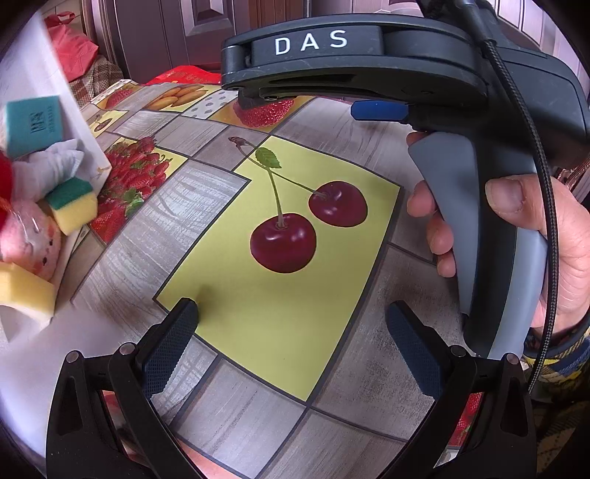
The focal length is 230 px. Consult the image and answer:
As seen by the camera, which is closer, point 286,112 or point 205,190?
point 205,190

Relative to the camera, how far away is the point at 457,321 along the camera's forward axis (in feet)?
0.335

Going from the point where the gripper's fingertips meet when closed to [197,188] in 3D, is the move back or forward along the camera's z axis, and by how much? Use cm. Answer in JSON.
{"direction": "forward", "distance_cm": 2.4}

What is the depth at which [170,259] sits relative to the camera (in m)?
0.124

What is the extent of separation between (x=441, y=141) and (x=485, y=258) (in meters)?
0.053

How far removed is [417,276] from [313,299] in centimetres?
6.4

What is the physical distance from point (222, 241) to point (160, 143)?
149 millimetres

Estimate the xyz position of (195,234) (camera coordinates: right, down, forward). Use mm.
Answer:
(-61, -4, 134)

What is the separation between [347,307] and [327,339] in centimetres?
2.0

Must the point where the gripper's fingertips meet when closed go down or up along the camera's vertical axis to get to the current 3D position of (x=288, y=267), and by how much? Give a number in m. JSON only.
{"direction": "up", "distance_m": 0.021}

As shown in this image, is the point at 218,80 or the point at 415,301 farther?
the point at 218,80

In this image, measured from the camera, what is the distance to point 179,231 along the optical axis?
5.32 inches

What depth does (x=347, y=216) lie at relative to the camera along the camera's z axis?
0.466 feet

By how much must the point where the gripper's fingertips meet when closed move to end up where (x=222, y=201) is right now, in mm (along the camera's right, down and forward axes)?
(-47, -62, 17)

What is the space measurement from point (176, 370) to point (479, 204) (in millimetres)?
157

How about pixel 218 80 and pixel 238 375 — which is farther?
pixel 218 80

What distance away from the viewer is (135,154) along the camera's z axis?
0.185 m

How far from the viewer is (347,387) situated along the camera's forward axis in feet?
0.291

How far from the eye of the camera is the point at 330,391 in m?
0.088

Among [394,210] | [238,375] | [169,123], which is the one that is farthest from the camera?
[169,123]

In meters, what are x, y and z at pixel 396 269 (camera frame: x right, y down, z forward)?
(0.061, 0.016, 0.122)

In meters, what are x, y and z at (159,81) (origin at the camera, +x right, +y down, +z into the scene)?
(-0.436, -0.526, 0.512)

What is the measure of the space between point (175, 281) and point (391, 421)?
5.43 inches

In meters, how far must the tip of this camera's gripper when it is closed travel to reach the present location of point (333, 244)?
0.041

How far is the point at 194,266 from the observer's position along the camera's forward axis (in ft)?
0.402

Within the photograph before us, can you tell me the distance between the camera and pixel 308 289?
4.58 inches

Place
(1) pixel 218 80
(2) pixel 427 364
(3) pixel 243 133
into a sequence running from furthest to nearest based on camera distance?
(1) pixel 218 80 → (3) pixel 243 133 → (2) pixel 427 364
